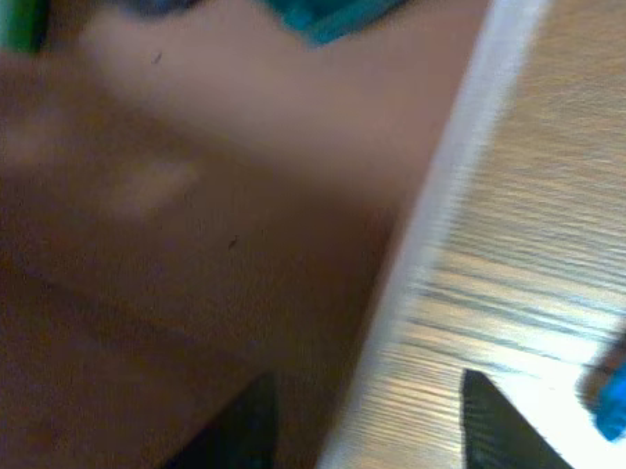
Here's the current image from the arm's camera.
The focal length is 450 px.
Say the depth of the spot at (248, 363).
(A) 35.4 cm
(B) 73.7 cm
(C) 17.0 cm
C
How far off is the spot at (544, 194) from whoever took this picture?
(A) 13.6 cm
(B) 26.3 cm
A
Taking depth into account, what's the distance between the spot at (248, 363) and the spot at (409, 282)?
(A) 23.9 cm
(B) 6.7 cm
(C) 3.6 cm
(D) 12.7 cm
B
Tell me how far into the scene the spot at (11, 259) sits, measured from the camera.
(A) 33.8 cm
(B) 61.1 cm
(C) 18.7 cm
C
